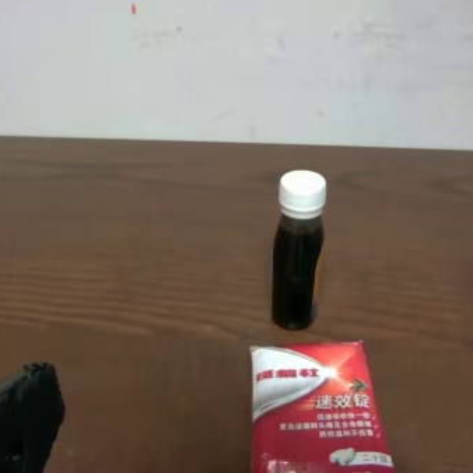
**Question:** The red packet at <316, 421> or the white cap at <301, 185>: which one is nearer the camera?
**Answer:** red packet

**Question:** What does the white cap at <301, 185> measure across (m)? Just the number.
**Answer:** 0.03

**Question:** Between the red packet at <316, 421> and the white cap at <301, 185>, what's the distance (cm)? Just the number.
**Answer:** 13

